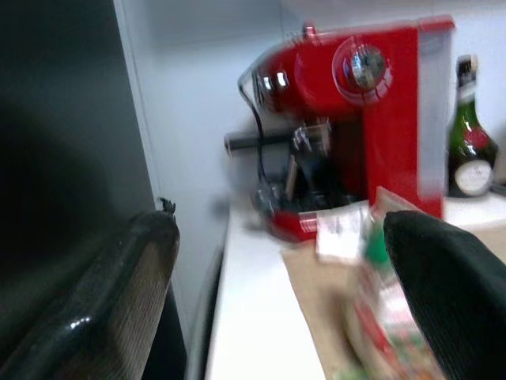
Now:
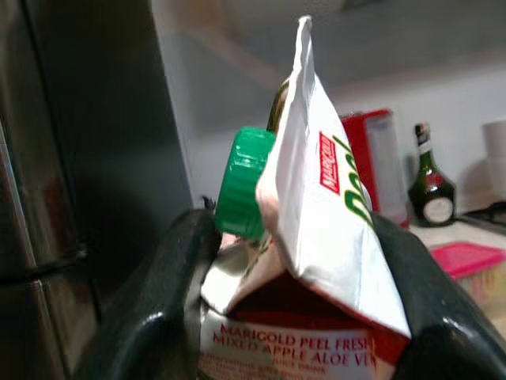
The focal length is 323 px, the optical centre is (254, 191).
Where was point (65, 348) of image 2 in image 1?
out of view
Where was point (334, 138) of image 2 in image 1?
moved
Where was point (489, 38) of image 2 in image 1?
out of view
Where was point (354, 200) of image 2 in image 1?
moved
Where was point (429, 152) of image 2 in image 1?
[473, 99]
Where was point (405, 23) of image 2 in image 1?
out of view
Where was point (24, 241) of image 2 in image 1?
out of view
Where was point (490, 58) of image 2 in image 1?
out of view
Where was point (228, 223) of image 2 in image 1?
moved
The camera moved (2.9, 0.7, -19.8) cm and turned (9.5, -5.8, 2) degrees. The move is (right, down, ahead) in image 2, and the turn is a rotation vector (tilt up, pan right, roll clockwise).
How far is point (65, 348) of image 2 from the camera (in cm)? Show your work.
Match in image 1: out of view, so can't triangulate
Depth by eye ≈ 29.8 cm
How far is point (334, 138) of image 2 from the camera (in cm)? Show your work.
Match in image 1: it moved, so can't triangulate
Depth by eye ≈ 8.1 cm
